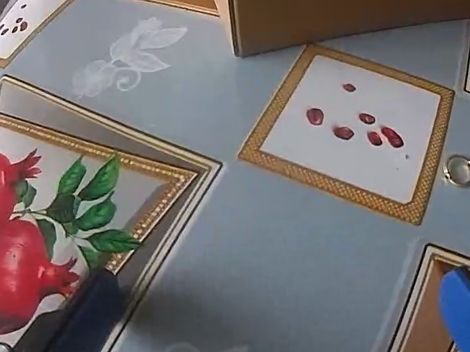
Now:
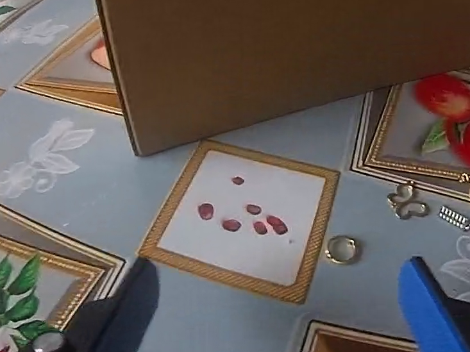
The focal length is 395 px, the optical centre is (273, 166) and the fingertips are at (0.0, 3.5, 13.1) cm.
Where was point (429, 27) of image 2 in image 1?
out of view
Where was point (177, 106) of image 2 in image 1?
[290, 0]
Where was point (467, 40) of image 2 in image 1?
out of view
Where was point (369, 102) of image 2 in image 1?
out of view
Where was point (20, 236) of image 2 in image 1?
[97, 136]
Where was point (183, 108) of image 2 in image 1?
[295, 2]
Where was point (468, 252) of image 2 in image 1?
out of view
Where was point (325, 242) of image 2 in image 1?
[443, 161]
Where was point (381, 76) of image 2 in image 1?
out of view
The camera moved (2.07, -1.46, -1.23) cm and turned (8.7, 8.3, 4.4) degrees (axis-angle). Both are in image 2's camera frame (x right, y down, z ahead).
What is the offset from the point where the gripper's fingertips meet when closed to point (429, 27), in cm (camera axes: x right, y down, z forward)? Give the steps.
In image 1: out of view, so can't triangulate
Depth by eye ≈ 18.9 cm
Right of the camera ≈ 8.3 cm
Down from the camera ≈ -7.4 cm
Offset = (right, down, depth) - fingertips = (8.3, -7.4, 18.9) - (0.0, 3.5, 13.1) = (8.3, -10.9, 5.8) cm
Would closing now pinch that exact spot? no
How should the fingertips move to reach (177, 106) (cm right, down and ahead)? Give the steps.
In image 1: (290, 0)
Lens distortion: significant, but it mostly cancels in the depth
With the camera's turn undone = (290, 0) rotated by (-8.7, -8.3, -4.4) degrees = (223, 67)
Disparity in x = 223 - 177 = 46 px
Pixels from centre = 223 - 273 = -50 px
Depth = (focal length × move right - pixels from centre × move ahead) / disparity = (395 × 2.07 - (-50) × (-1.23)) / 46 = (817.65 - 61.5) / 46 = 756.15 / 46 = 16.4 cm
Right of the camera = (x - centre x) × depth / focal length = (177 - 273) × 16.4 / 395 = -4.0 cm
Down from the camera = (y - centre y) × depth / focal length = (106 - 166) × 16.4 / 395 = -2.5 cm
Offset = (right, down, depth) - fingertips = (-4.0, -2.5, 16.4) - (0.0, 3.5, 13.1) = (-4.0, -6.0, 3.3) cm
Would closing now pinch that exact spot? no
